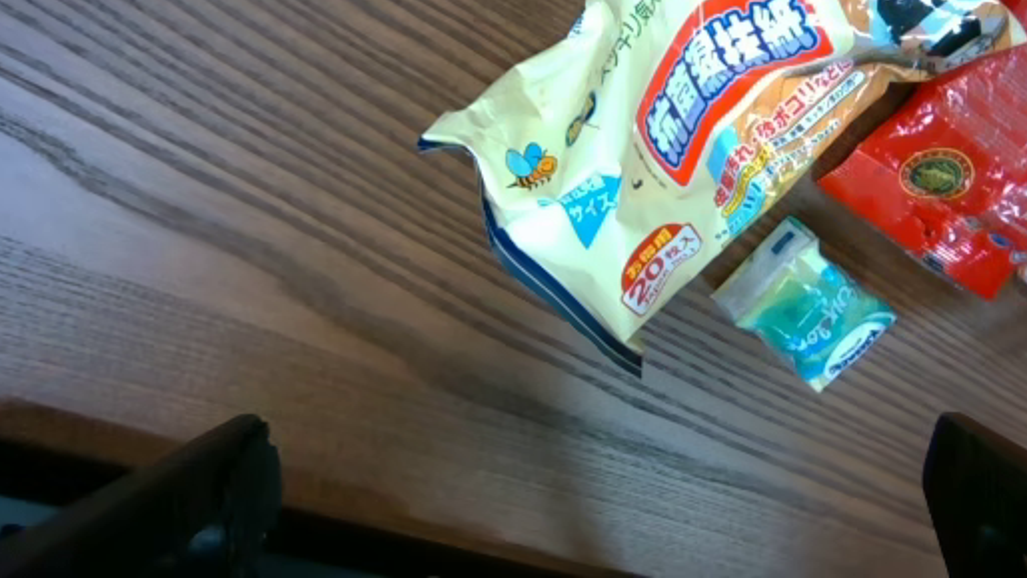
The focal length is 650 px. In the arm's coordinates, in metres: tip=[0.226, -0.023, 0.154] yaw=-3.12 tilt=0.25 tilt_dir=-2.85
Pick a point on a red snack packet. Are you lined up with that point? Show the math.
Red snack packet: pixel (954, 179)
Going straight down, the gripper lands at: (505, 179)
Error right in the image ~ 0.189 m
Error up in the image ~ -0.018 m
Image right, in the arm's axes = (cos(yaw), sin(yaw)) = (cos(-3.12), sin(-3.12)) = (-1.000, -0.022)
Image up, in the arm's axes = (-sin(yaw), cos(yaw)) = (0.022, -1.000)
Move = error right * image right + error up * image up = 0.189 * (-1.000, -0.022) + (-0.018) * (0.022, -1.000) = (-0.189, 0.014) m
Target = tip + move = (0.226, -0.023) + (-0.189, 0.014) = (0.037, -0.009) m
Distance to move = sqrt((-0.189)**2 + 0.014**2) = 0.190 m
Lined up (within 0.02 m)? 0.190 >= 0.02, so no
